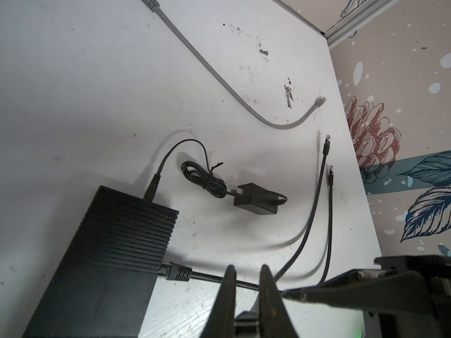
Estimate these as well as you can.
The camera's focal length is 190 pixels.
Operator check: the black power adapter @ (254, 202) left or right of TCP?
Right.
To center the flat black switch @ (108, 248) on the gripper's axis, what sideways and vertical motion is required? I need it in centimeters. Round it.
10 cm left, 3 cm down.
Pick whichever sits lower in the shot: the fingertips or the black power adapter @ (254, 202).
The fingertips.
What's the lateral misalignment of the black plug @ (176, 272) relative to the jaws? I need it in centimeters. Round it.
6 cm left.
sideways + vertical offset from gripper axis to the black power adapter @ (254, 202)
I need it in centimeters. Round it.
1 cm right, 6 cm down.
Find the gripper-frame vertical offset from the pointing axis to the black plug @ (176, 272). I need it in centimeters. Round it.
7 cm down.
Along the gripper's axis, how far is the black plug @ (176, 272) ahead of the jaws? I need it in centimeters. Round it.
5 cm.
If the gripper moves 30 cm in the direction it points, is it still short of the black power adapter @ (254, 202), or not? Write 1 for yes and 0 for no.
0
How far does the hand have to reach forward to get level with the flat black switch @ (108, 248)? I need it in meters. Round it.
0.04 m.
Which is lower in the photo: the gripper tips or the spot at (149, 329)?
The spot at (149, 329).
